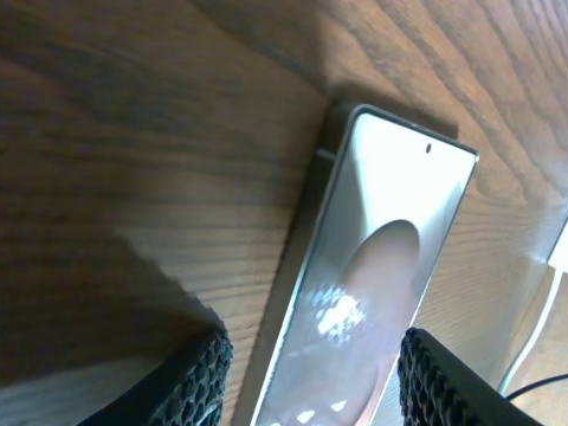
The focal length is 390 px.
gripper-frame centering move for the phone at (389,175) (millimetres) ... 23 to the right, then 34 up
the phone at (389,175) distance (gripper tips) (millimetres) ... 52
